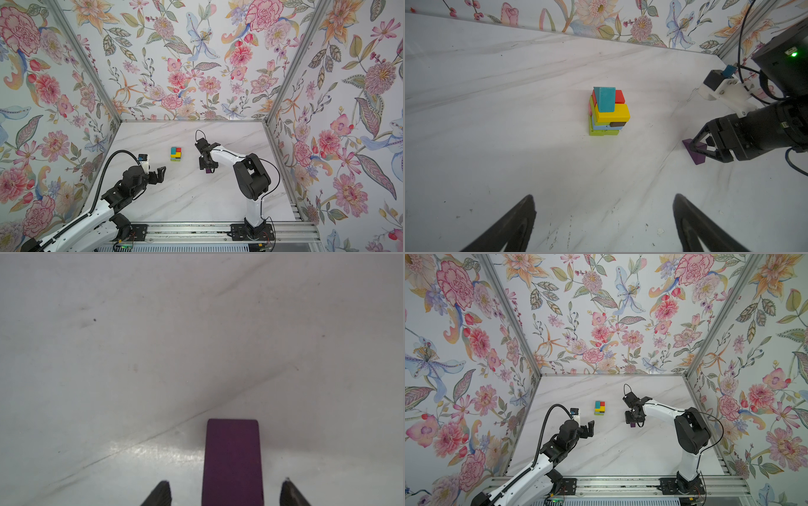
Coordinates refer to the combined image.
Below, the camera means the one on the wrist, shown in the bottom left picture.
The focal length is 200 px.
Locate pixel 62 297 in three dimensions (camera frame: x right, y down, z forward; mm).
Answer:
(-70, -40, 111)

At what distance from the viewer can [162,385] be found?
114mm

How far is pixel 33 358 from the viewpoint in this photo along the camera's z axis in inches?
4.72

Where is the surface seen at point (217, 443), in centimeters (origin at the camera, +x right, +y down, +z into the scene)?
(0.9, 3.2, 10.5)

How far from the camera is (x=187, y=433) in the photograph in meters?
0.12

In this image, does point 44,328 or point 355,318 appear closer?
point 355,318

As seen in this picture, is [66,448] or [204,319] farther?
[66,448]

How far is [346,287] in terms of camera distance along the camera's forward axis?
0.298 ft

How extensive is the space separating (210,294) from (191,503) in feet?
0.38

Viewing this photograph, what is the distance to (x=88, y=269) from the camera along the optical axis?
4.18 inches

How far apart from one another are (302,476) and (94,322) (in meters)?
0.14

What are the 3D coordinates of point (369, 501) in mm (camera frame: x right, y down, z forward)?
(105, 71, 111)

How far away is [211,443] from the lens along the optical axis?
10.6 cm

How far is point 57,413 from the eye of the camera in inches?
4.92

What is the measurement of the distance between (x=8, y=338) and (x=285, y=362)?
0.15 metres

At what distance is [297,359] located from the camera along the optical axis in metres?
0.10

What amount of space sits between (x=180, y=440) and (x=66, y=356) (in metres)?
0.07

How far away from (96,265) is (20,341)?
5.8 centimetres

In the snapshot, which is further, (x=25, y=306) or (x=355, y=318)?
(x=25, y=306)

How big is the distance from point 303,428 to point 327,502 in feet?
0.16

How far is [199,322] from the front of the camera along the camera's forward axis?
0.10 meters
